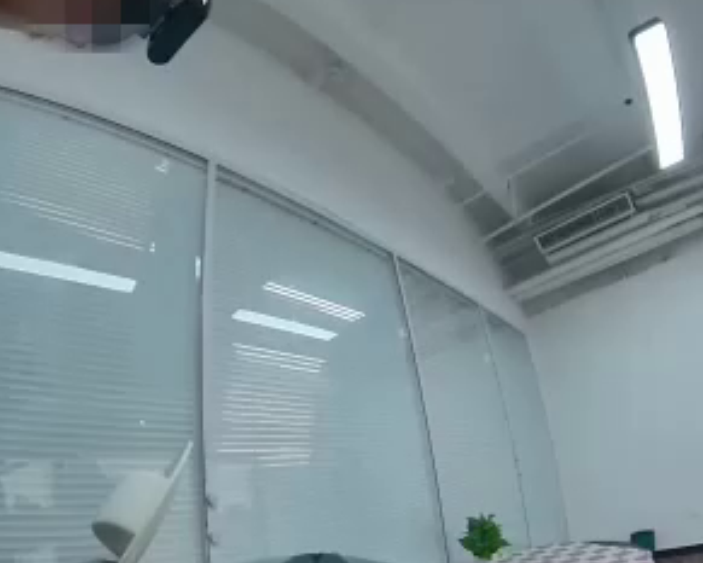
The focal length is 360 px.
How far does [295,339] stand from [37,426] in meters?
0.877

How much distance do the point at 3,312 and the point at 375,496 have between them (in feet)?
4.389

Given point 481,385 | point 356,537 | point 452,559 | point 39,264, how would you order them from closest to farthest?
point 39,264
point 356,537
point 452,559
point 481,385

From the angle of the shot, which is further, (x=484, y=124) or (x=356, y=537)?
(x=484, y=124)

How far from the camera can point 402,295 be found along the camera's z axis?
2014 mm

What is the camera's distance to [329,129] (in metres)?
2.305

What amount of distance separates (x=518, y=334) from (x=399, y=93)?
96.02 inches

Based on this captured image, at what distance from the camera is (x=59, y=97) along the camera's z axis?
1032mm

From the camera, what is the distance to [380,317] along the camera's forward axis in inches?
70.18

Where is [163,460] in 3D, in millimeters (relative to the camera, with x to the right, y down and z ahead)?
(-481, 435, 771)

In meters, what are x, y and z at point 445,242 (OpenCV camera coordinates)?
(0.726, -0.311, 2.864)

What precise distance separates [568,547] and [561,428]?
2.105 m

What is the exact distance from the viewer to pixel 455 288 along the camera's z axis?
2623 millimetres

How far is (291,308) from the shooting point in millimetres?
1379

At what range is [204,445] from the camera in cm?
86.4

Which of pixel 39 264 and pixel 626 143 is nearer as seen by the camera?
pixel 39 264

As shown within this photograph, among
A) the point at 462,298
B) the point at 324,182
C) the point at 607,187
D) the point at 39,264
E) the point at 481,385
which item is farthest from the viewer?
the point at 607,187

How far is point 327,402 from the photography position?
4.203 feet

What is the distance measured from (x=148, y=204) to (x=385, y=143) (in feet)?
7.087

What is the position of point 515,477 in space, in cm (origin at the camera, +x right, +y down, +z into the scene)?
(117.8, 129.5, 217.5)

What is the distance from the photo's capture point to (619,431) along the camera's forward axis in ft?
9.353

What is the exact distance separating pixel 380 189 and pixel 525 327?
238.9 cm

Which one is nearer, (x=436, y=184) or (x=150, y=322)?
(x=150, y=322)
